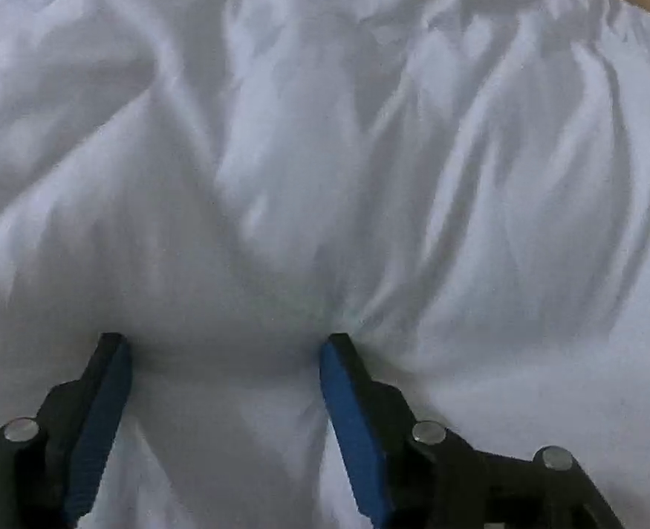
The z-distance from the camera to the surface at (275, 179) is 12 cm.
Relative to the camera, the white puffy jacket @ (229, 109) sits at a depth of 13 cm.
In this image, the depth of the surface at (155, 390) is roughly 11 cm.
